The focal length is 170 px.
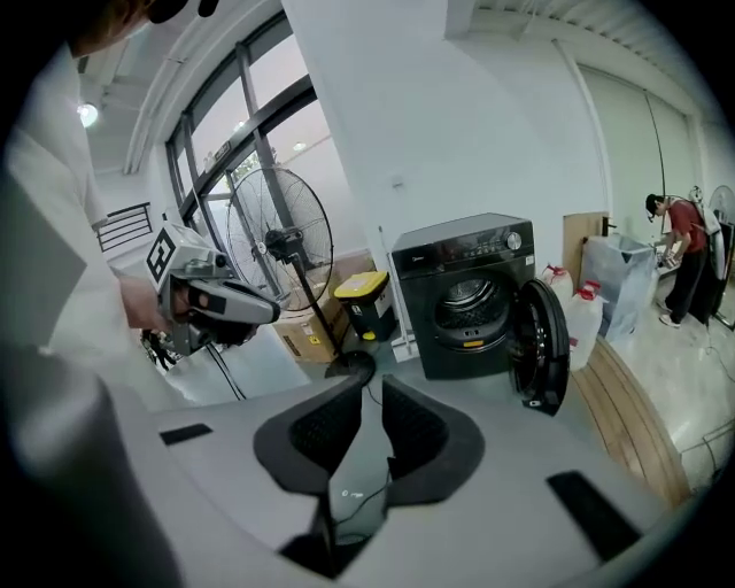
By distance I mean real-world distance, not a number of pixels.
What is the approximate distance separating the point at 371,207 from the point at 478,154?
36.29 inches

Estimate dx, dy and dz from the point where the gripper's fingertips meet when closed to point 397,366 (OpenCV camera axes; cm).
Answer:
(20.4, 50.3, 111.3)

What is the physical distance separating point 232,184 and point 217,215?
743mm

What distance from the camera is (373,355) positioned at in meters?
1.41

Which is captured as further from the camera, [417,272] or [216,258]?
[417,272]

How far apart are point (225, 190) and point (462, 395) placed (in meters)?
3.71

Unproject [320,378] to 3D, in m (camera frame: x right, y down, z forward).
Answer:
(-0.420, 0.724, 1.335)

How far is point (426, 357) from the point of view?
3.056ft

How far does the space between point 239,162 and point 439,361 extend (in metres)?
3.08

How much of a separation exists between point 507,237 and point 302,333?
57.26 inches

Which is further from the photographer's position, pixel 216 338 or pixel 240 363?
pixel 240 363

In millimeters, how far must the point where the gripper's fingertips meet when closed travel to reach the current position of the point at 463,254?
658

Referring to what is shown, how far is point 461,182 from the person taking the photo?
3.538 feet

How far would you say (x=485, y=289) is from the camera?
0.73 metres

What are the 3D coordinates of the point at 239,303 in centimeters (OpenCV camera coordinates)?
(-14.1, 1.3, 16.0)

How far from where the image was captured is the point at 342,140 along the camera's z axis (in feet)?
3.69

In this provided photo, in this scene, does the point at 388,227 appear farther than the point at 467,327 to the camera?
Yes

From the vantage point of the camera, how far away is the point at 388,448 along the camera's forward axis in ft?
2.38

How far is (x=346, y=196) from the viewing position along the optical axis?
1.67 m

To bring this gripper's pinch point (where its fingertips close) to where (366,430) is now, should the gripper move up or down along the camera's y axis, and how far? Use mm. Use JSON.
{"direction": "down", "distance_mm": 753}

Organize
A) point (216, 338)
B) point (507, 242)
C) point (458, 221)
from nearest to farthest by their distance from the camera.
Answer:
point (216, 338)
point (507, 242)
point (458, 221)

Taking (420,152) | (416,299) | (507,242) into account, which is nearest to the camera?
(507,242)

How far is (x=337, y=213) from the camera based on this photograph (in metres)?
1.79

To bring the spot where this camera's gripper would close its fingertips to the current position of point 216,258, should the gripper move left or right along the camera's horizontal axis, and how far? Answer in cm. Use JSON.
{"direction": "left", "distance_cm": 21.1}

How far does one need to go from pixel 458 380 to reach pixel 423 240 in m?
0.87

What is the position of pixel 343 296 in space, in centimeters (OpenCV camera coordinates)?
(-21.9, 4.0, 137.8)

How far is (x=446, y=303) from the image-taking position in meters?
0.82
